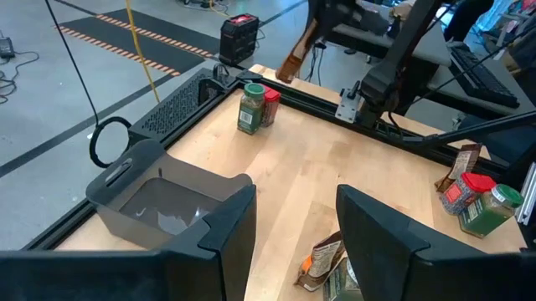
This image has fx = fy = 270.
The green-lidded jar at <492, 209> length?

~11.2 centimeters.

